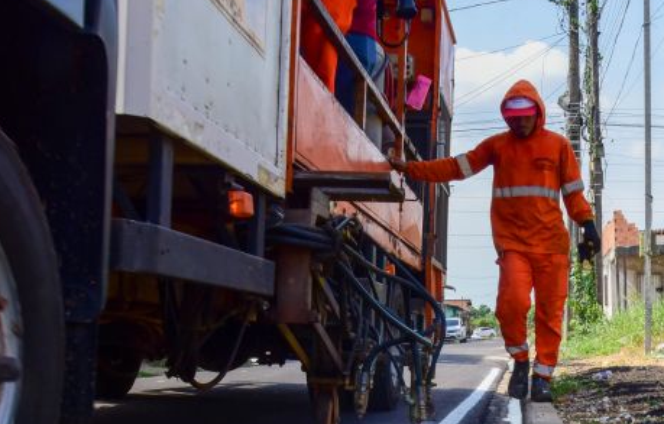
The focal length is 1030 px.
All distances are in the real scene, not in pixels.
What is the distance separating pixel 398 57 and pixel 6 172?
5.47 m

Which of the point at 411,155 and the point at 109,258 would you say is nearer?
the point at 109,258

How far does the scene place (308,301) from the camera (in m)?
4.16

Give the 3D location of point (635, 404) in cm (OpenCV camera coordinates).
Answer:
(208, 132, 705)

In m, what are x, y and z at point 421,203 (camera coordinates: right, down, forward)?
(0.71, -0.07, 8.14)

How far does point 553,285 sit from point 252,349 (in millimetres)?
2082

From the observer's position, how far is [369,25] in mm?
6169

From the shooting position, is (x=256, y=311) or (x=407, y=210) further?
(x=407, y=210)

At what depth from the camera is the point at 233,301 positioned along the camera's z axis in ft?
14.0

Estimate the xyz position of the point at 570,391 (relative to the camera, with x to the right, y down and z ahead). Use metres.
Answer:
(2.01, 1.51, 8.64)

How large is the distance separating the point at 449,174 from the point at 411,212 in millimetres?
1034

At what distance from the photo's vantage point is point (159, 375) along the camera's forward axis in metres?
10.5

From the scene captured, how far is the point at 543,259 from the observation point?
6.62 m

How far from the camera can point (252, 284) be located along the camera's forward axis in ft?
11.8

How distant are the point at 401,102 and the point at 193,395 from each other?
2900 mm

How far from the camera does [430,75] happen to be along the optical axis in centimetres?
830

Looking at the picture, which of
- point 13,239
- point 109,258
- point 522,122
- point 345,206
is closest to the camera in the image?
point 13,239

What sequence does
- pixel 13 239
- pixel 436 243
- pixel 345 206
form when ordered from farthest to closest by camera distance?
pixel 436 243 > pixel 345 206 > pixel 13 239

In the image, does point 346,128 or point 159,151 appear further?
point 346,128

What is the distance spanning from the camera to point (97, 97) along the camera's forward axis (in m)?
2.31

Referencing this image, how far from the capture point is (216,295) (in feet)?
13.6

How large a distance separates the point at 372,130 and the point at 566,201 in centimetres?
157

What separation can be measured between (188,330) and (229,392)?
458 cm
